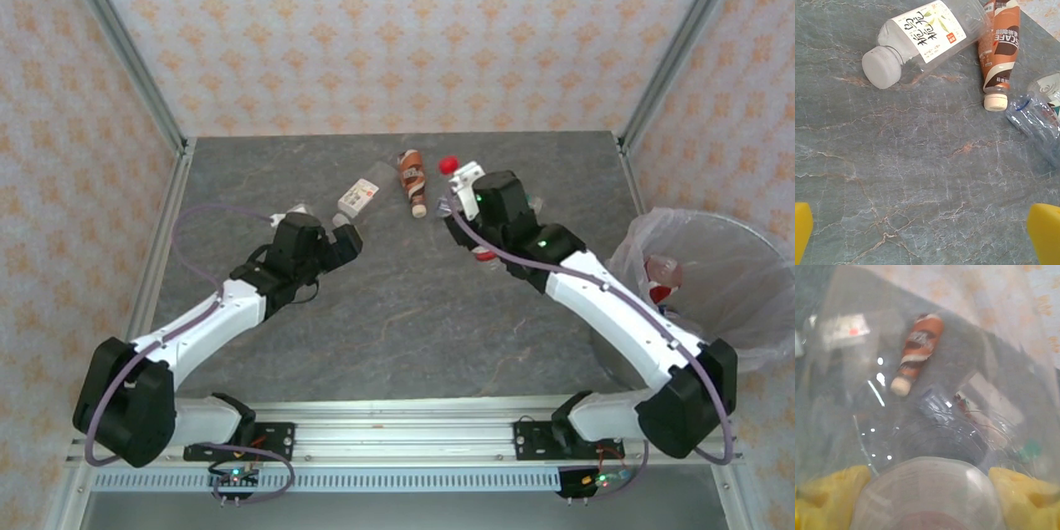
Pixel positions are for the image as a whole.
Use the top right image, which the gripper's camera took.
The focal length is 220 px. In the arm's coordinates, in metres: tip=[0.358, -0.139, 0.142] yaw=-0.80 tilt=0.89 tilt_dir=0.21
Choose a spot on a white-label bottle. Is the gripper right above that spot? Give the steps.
White-label bottle: pixel (919, 42)
Spot straight below the gripper: (843, 202)
Error right in the image ≈ 0.051 m
Error up in the image ≈ 0.159 m
Image right, in the arm's axes = (cos(yaw), sin(yaw)) = (cos(-0.80), sin(-0.80)) = (0.697, -0.717)
Image up, in the arm's axes = (-sin(yaw), cos(yaw)) = (0.717, 0.697)
Move = error right · image right + error up · image up = 0.051 · (0.697, -0.717) + 0.159 · (0.717, 0.697) = (0.150, 0.074) m
Goal = tip + move = (0.358, -0.139) + (0.150, 0.074) = (0.508, -0.065) m
Length of the move = √(0.150² + 0.074²) = 0.167 m
Lined up (within 0.02 m)? 0.167 ≥ 0.02, so no
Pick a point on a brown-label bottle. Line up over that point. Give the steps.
Brown-label bottle: pixel (999, 49)
Spot straight below the gripper: (843, 202)
Error right in the image ≈ 0.186 m
Error up in the image ≈ 0.203 m
Image right, in the arm's axes = (cos(yaw), sin(yaw)) = (cos(-0.80), sin(-0.80)) = (0.697, -0.717)
Image up, in the arm's axes = (-sin(yaw), cos(yaw)) = (0.717, 0.697)
Move = error right · image right + error up · image up = 0.186 · (0.697, -0.717) + 0.203 · (0.717, 0.697) = (0.275, 0.008) m
Goal = tip + move = (0.358, -0.139) + (0.275, 0.008) = (0.633, -0.131) m
Length of the move = √(0.275² + 0.008²) = 0.275 m
Lined up before moving (within 0.02 m)? 0.275 ≥ 0.02, so no
